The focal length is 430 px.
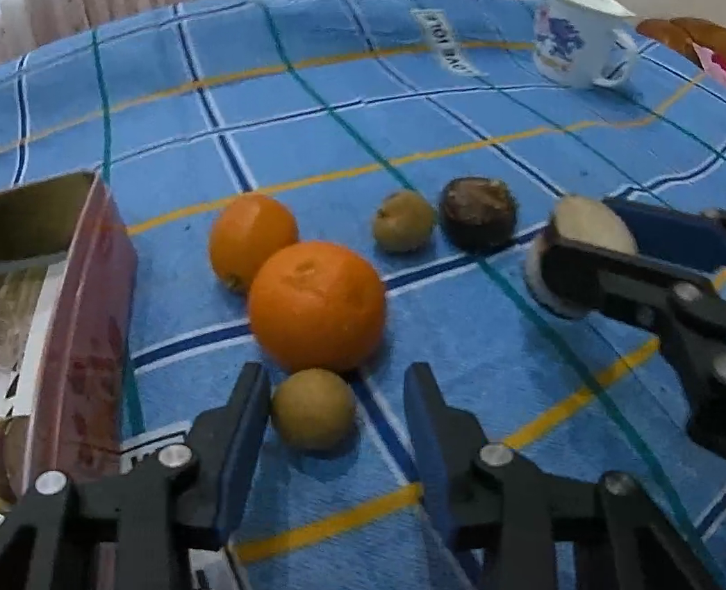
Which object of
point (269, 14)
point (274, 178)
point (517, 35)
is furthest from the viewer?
point (517, 35)

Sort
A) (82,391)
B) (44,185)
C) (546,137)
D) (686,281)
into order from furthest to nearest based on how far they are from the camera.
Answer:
(546,137) > (44,185) > (82,391) > (686,281)

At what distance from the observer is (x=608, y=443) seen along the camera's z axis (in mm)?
130

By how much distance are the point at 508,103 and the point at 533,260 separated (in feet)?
0.758

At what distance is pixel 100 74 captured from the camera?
268mm

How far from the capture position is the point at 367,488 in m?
0.121

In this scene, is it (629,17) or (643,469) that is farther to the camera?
(629,17)

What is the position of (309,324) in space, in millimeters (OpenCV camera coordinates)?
(-16, 9, 126)

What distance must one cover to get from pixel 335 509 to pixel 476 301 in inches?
3.91

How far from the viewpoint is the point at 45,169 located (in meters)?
0.229

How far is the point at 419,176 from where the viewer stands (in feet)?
0.741

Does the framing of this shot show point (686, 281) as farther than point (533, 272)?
No

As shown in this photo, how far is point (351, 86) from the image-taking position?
0.300 meters

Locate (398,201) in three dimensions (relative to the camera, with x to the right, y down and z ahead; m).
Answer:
(0.015, -0.040, 0.178)

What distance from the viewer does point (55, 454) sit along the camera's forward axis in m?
0.082

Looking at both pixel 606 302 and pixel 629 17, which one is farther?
pixel 629 17

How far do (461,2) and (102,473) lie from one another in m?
0.480

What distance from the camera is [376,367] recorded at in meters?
0.150

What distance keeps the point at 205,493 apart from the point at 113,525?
20 millimetres

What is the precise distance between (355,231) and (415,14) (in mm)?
285

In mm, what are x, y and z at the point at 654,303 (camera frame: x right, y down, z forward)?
(72, 3, 87)

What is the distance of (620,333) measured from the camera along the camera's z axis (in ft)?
0.526

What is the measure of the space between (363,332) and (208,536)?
0.079 m
